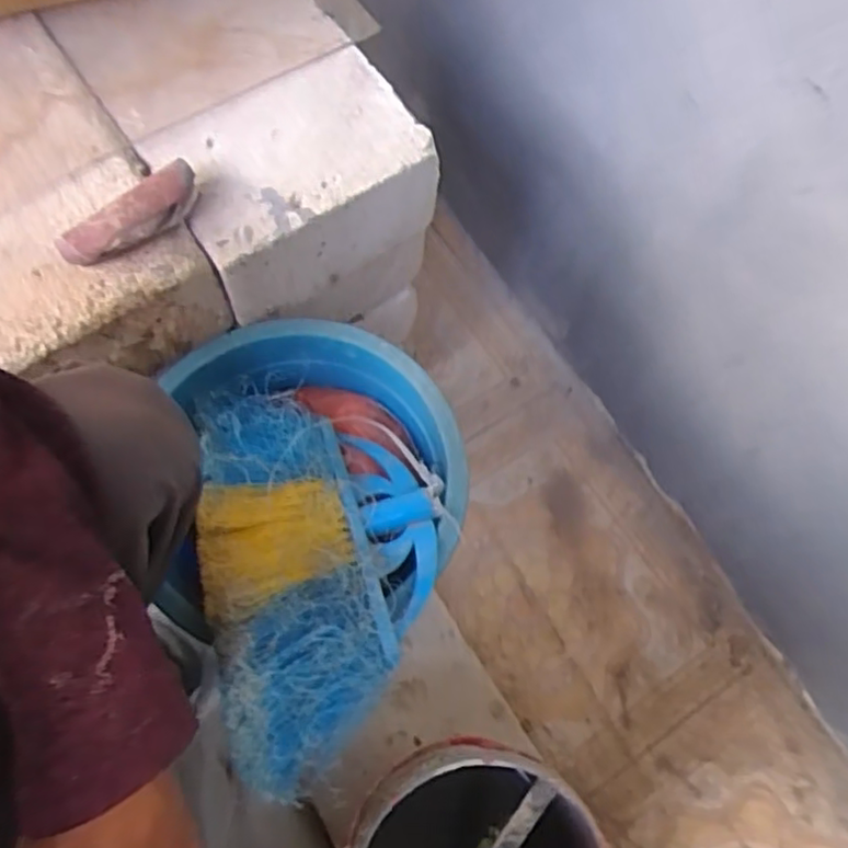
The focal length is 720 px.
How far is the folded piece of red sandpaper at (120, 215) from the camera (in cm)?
50.2
